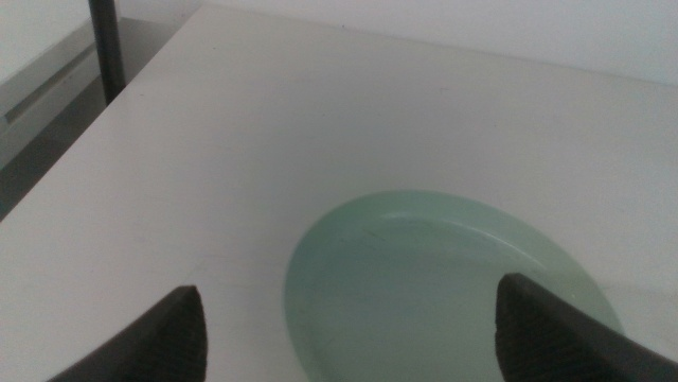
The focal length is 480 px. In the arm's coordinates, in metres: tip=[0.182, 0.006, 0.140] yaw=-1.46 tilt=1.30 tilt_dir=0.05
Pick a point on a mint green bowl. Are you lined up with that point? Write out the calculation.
Mint green bowl: pixel (404, 259)
Spot straight below the gripper: below the picture
Error right in the picture ≈ 0.056 m
Error up in the picture ≈ 0.135 m
Picture right, in the arm's axes = (cos(yaw), sin(yaw)) = (cos(-1.46), sin(-1.46)) = (0.111, -0.994)
Picture up, in the arm's axes = (-sin(yaw), cos(yaw)) = (0.994, 0.111)
Move = error right * picture right + error up * picture up = 0.056 * (0.111, -0.994) + 0.135 * (0.994, 0.111) = (0.140, -0.041) m
New position = tip + move = (0.182, 0.006) + (0.140, -0.041) = (0.322, -0.035) m
Length of the move = sqrt(0.140^2 + (-0.041)^2) = 0.146 m
Lined up (within 0.02 m)? 0.146 >= 0.02, so no
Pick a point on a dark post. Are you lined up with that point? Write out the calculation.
Dark post: pixel (111, 70)
Spot straight below the gripper: below the picture
Error right in the picture ≈ -0.173 m
Error up in the picture ≈ 0.305 m
Picture right, in the arm's axes = (cos(yaw), sin(yaw)) = (cos(-1.46), sin(-1.46)) = (0.111, -0.994)
Picture up, in the arm's axes = (-sin(yaw), cos(yaw)) = (0.994, 0.111)
Move = error right * picture right + error up * picture up = -0.173 * (0.111, -0.994) + 0.305 * (0.994, 0.111) = (0.284, 0.206) m
New position = tip + move = (0.182, 0.006) + (0.284, 0.206) = (0.466, 0.212) m
Length of the move = sqrt(0.284^2 + 0.206^2) = 0.351 m
Lined up (within 0.02 m)? 0.351 >= 0.02, so no
